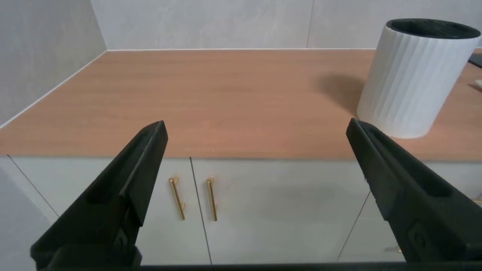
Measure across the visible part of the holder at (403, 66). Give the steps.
Actual span ~ 14.6 cm
Opposite edges: (376, 52), (450, 91)
Span in pixels = sqrt((450 - 376)**2 + (91 - 52)**2) = 84 px
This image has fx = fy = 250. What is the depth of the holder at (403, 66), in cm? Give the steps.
Depth = focal length * actual span / span in pixels = 250 * 14.6 / 84 = 43.5 cm
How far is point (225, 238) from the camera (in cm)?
71.1
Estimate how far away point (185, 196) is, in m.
0.569
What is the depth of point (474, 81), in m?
0.723
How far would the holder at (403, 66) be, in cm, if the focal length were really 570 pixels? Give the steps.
Depth = focal length * actual span / span in pixels = 570 * 14.6 / 84 = 99.1 cm
